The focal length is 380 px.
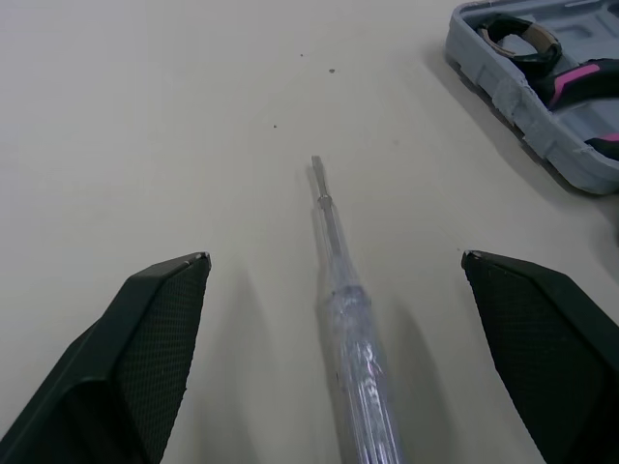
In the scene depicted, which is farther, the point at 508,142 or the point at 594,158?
the point at 508,142

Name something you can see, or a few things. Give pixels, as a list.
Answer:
- clear screwdriver [348, 329]

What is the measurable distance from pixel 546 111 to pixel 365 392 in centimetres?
13.8

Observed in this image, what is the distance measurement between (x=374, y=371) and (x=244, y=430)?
0.134 feet

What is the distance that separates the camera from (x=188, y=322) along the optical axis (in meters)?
0.086

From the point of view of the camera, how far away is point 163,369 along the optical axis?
72 millimetres

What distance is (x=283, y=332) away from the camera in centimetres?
12.0

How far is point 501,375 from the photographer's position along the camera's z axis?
0.084m

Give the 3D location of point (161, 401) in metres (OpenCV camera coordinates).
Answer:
(-0.027, 0.032, 0.070)

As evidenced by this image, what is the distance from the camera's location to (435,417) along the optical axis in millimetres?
106

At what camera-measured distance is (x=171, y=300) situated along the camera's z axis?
7.6 cm

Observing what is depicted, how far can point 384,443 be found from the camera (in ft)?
0.340

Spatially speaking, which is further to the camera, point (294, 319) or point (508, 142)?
point (508, 142)

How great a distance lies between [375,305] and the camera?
124mm

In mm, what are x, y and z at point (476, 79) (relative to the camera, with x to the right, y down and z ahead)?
(83, -76, 188)

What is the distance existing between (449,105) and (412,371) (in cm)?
12.6
